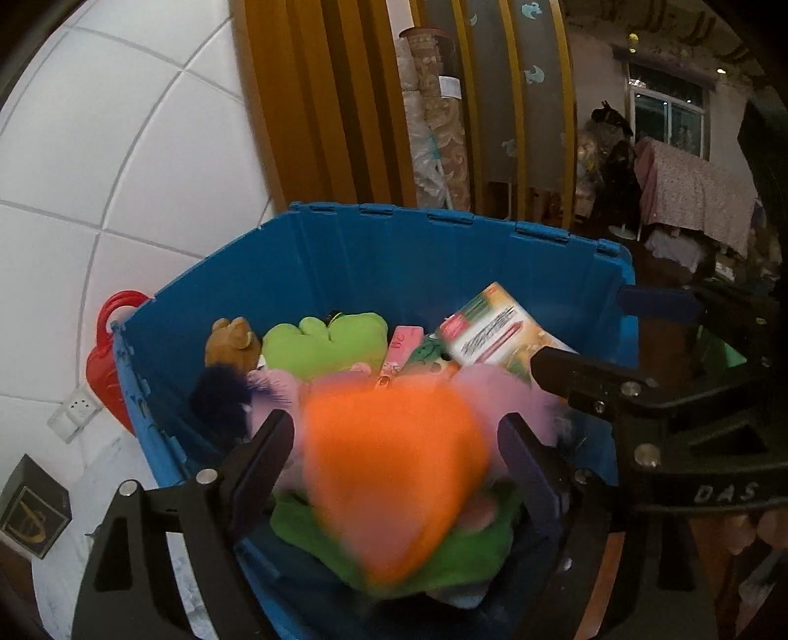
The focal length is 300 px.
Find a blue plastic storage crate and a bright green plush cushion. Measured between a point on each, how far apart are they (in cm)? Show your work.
Blue plastic storage crate: at (409, 265), depth ≈ 42.4 cm
Bright green plush cushion: at (310, 349), depth ≈ 40.8 cm
Gap across the image ≈ 18.1 cm
Depth gap = 42.4 − 40.8 = 1.6 cm
Total distance = √(gap across the image² + depth gap²) = √(18.1² + 1.6²) = 18.2 cm
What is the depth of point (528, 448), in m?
0.08
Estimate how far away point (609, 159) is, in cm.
207.5
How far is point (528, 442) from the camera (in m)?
0.09
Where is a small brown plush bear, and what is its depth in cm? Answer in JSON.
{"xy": [234, 345], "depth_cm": 37.2}
